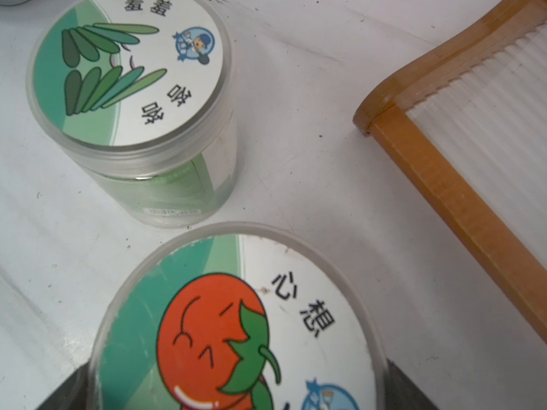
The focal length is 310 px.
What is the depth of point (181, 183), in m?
0.138
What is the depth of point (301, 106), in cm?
21.0
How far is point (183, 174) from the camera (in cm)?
13.2
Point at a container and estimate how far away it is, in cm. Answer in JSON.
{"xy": [239, 364], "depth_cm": 7.8}
